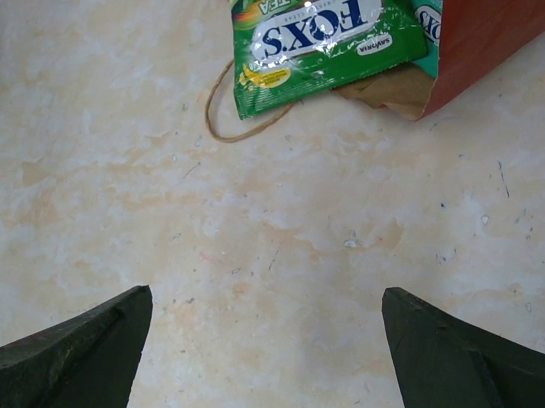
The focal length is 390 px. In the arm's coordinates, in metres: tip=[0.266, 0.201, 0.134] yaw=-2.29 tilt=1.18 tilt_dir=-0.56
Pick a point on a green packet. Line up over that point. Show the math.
Green packet: pixel (300, 47)
Where the gripper would land: (332, 319)
Gap right in the image ~ -0.009 m
Gap up in the image ~ 0.190 m
Image right, in the arm's axes = (cos(yaw), sin(yaw)) = (cos(-2.29), sin(-2.29)) = (-0.659, -0.752)
Image up, in the arm's axes = (-sin(yaw), cos(yaw)) = (0.752, -0.659)
Move = gap right * image right + gap up * image up = -0.009 * (-0.659, -0.752) + 0.190 * (0.752, -0.659) = (0.149, -0.118) m
Goal = tip + move = (0.266, 0.201) + (0.149, -0.118) = (0.415, 0.083) m
Distance to move = sqrt(0.149**2 + (-0.118)**2) = 0.190 m
Lined up before the move (within 0.02 m)? 0.190 >= 0.02, so no
